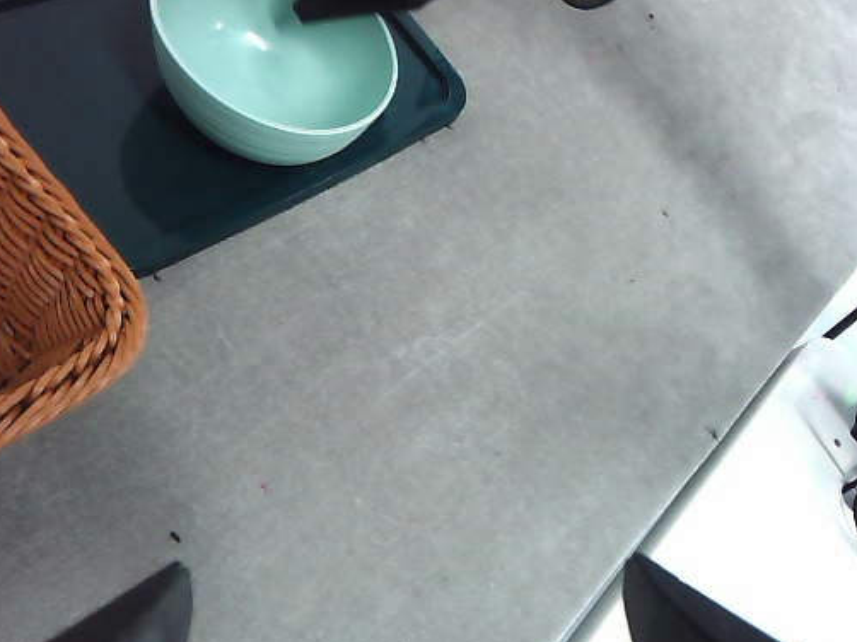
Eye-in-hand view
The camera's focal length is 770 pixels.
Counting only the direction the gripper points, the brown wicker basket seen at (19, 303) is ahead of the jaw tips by 0.20 m.
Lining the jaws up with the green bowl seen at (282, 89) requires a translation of 0.07 m left and 0.08 m up.
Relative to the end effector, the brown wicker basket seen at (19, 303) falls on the left.
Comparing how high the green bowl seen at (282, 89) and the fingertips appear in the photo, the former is higher.
